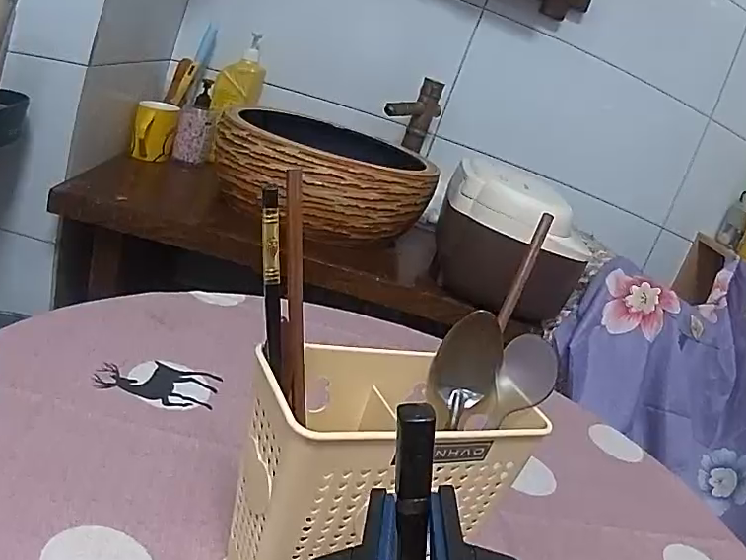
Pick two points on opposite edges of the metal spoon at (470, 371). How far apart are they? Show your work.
Physical span ≈ 3.6 cm
Edges: (432, 362), (496, 378)
Apparent span = sqrt((496 - 432)^2 + (378 - 362)^2) = 66 px
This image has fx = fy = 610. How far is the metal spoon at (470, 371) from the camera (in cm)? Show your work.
Distance = focal length * physical span / apparent span = 610 * 3.6 / 66 = 33.3 cm
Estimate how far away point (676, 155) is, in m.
1.27
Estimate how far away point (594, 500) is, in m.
0.54
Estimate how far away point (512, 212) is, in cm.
81.5
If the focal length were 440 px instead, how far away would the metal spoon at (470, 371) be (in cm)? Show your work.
Distance = focal length * physical span / apparent span = 440 * 3.6 / 66 = 24.0 cm
